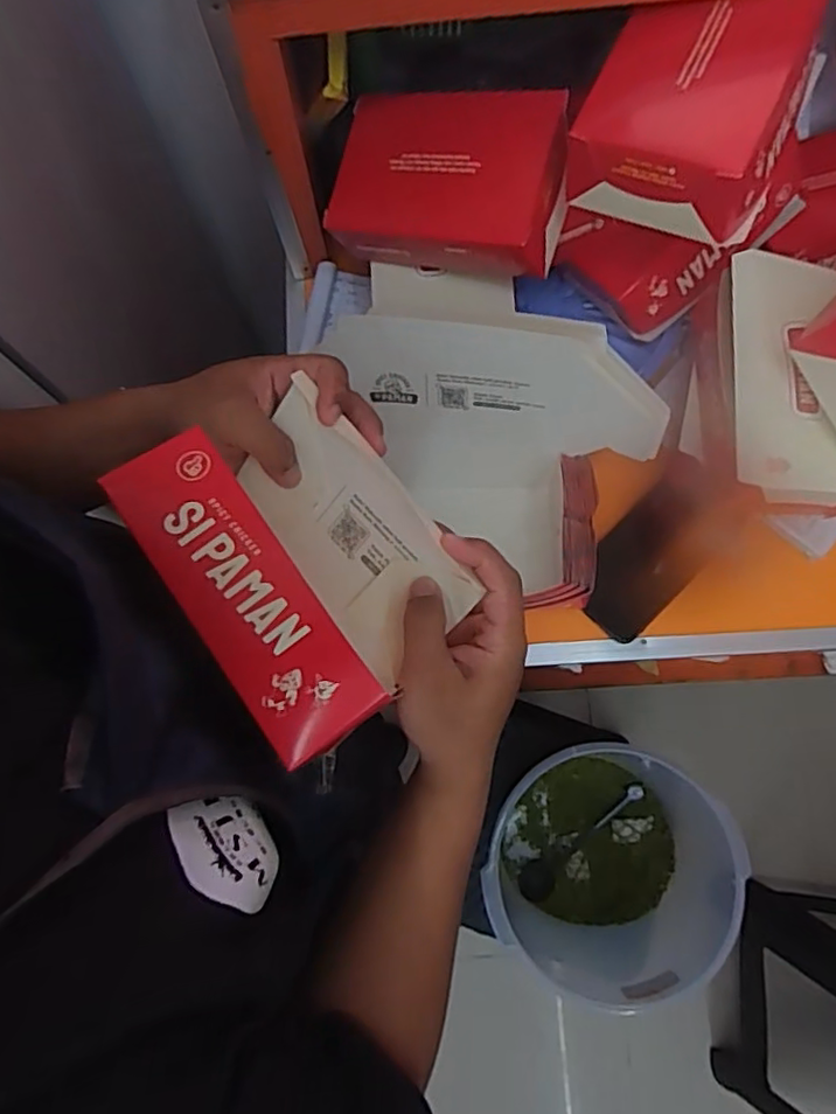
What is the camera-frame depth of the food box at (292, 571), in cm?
39.4
